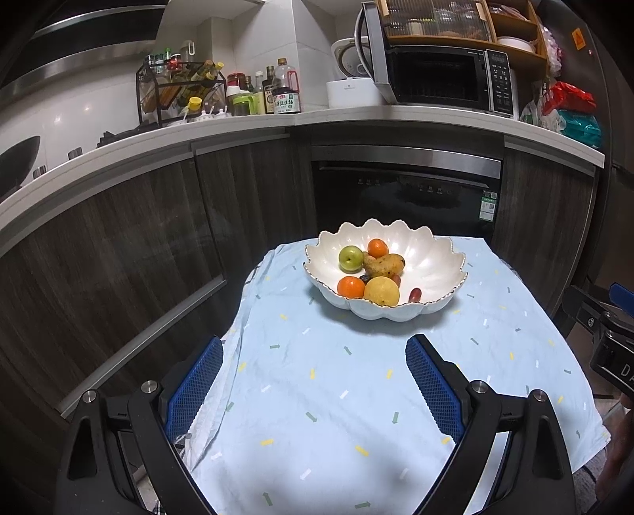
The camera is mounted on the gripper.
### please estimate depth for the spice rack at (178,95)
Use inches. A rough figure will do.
27 in

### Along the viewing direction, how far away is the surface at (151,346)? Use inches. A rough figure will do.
18 in

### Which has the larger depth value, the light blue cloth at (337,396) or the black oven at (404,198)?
The black oven

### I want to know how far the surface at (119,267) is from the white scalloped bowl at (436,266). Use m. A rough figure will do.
0.62 m

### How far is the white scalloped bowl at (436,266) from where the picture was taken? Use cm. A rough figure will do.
43 cm

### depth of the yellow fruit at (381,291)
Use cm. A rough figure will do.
33 cm

